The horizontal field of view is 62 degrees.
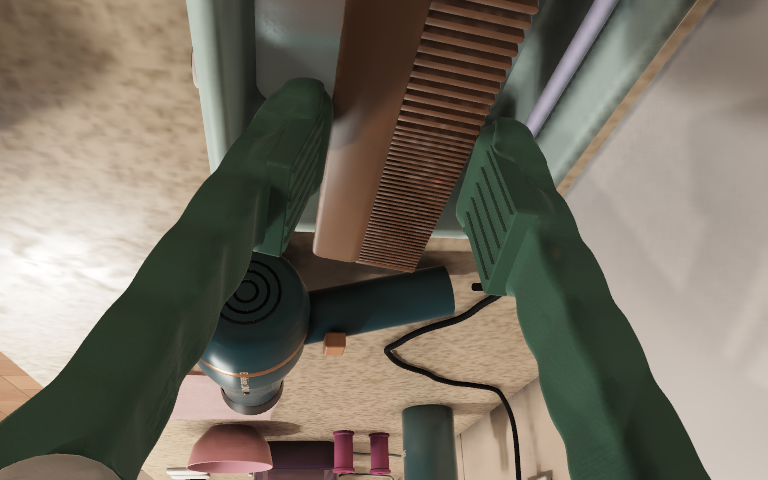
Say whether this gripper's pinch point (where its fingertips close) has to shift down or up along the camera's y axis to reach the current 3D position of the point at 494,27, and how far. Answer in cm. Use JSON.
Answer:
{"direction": "up", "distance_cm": 2.3}

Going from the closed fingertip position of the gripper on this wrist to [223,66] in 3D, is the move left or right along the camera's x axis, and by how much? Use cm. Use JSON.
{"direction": "left", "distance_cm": 4.9}

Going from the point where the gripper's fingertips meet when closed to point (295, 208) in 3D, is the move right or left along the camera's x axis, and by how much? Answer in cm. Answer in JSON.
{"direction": "left", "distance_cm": 2.5}

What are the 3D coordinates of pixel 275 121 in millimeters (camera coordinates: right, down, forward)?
(-26, -28, 153)

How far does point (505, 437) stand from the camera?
866 mm

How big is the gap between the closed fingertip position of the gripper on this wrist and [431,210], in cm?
3.6

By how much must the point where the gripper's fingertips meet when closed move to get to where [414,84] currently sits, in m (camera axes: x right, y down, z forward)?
(0.004, -0.015, -0.019)

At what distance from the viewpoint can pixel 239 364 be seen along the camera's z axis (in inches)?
15.51

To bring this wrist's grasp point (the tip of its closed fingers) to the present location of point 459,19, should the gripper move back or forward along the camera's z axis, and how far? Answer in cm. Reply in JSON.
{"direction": "back", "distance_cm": 3.6}

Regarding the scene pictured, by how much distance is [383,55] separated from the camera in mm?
149

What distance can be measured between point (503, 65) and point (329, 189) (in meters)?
0.074

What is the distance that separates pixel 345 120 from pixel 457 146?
0.032 meters

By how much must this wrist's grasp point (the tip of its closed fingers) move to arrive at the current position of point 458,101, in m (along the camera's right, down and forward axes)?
(0.015, -0.012, -0.014)

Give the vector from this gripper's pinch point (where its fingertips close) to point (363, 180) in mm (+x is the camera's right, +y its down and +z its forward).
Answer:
(-10, 5, 20)

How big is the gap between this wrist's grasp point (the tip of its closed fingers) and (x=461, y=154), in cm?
1.8

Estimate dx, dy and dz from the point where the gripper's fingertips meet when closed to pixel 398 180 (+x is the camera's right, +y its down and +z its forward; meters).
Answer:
(0.001, 0.005, 0.020)

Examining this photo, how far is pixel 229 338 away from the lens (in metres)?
0.380

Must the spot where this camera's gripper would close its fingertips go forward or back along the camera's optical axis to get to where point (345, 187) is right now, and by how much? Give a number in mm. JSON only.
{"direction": "forward", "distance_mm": 24}

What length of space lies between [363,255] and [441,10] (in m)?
0.120

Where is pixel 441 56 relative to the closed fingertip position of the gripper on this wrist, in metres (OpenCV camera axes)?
(0.009, -0.019, -0.028)
